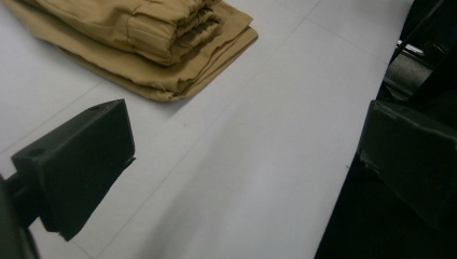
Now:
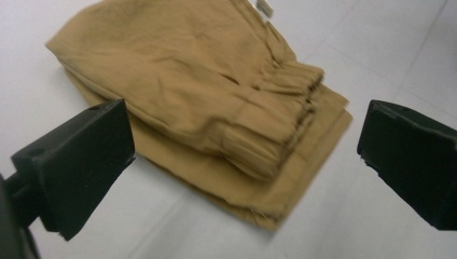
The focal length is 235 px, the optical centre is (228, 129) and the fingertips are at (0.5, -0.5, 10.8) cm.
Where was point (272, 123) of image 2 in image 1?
[166, 10]
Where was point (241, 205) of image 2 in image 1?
[144, 82]
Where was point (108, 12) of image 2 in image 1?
out of view
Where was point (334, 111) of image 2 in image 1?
[240, 26]
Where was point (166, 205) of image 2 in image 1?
[80, 89]
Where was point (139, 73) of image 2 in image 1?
out of view
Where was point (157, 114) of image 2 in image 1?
[70, 10]
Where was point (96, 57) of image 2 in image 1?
out of view
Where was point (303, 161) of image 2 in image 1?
[206, 58]
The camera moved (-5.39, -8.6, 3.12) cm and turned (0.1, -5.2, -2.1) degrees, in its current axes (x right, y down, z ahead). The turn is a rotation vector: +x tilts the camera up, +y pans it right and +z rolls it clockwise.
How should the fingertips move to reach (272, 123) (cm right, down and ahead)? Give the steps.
In image 1: (166, 10)
Lens distortion: small
Corrected for the turn = (166, 10) rotated by (-0.1, 5.2, 2.1) degrees = (193, 11)
Disparity in y = 11 - 123 = -112 px
Pixels from centre = 11 - 129 = -118 px
Depth = (focal length × move down - pixels from centre × move ahead) / disparity = (235 × (-8.6) - (-118) × 3.12) / (-112) = (-2021 - (-368.16)) / (-112) = -1652.84 / (-112) = 14.8 cm
Right of the camera = (x - centre x) × depth / focal length = (272 - 228) × 14.8 / 235 = 2.8 cm
Down from the camera = (y - centre y) × depth / focal length = (123 - 129) × 14.8 / 235 = -0.4 cm
Offset = (right, down, depth) - fingertips = (2.8, -0.4, 14.8) - (0.5, -0.5, 10.8) = (2.3, 0.1, 4.0) cm
Between the fingers? no
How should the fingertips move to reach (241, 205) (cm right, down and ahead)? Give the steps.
In image 1: (144, 82)
Lens distortion: small
Corrected for the turn = (144, 82) rotated by (-0.1, 5.2, 2.1) degrees = (169, 81)
Disparity in y = 81 - 205 = -124 px
Pixels from centre = 81 - 129 = -48 px
Depth = (focal length × move down - pixels from centre × move ahead) / disparity = (235 × (-8.6) - (-48) × 3.12) / (-124) = (-2021 - (-149.76)) / (-124) = -1871.24 / (-124) = 15.1 cm
Right of the camera = (x - centre x) × depth / focal length = (241 - 228) × 15.1 / 235 = 0.8 cm
Down from the camera = (y - centre y) × depth / focal length = (205 - 129) × 15.1 / 235 = 4.9 cm
Offset = (right, down, depth) - fingertips = (0.8, 4.9, 15.1) - (0.5, -0.5, 10.8) = (0.3, 5.4, 4.3) cm
Between the fingers? no
